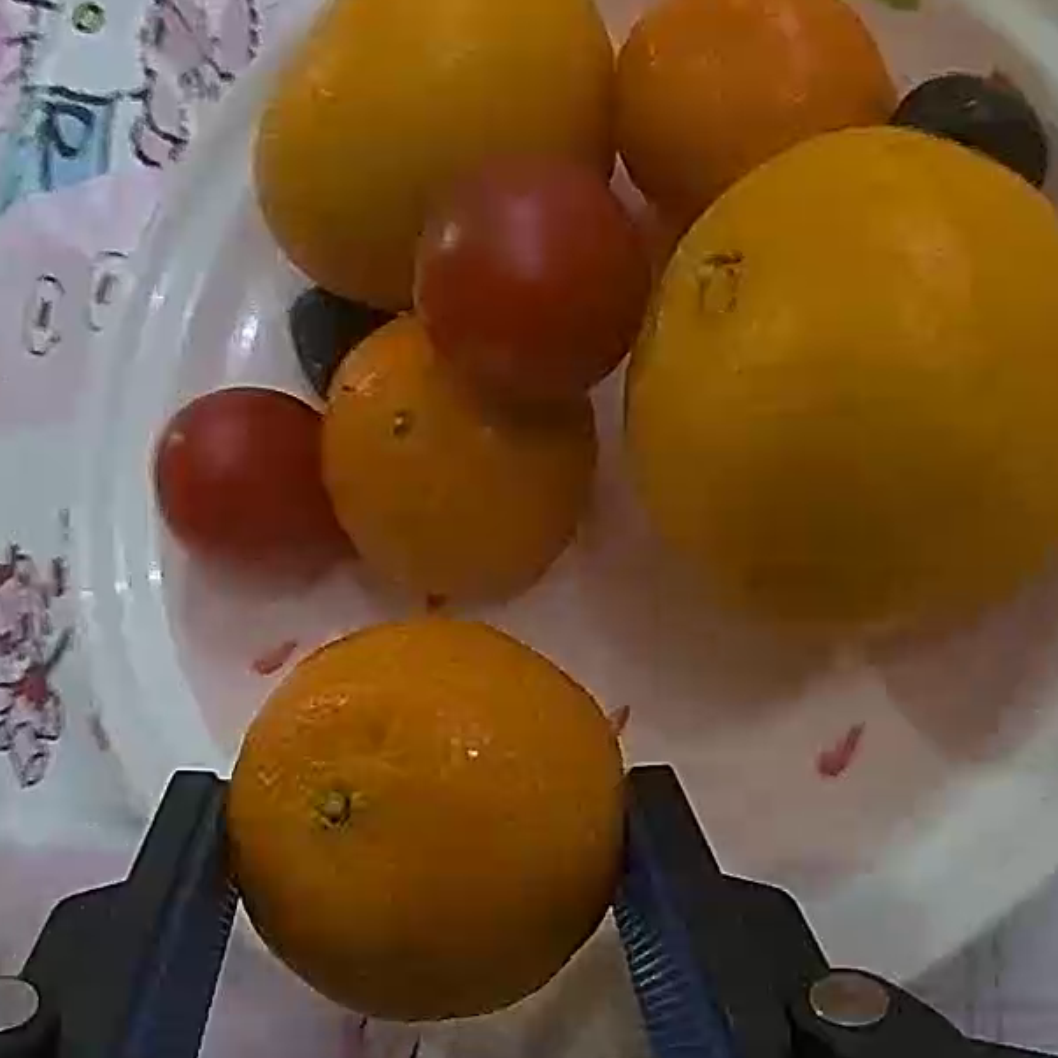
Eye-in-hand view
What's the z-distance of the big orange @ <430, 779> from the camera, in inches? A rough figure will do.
4 inches
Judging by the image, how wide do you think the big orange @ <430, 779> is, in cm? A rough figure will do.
4 centimetres
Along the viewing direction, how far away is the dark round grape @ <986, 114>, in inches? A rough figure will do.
5 inches
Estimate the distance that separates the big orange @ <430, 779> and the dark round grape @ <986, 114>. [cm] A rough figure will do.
11 centimetres
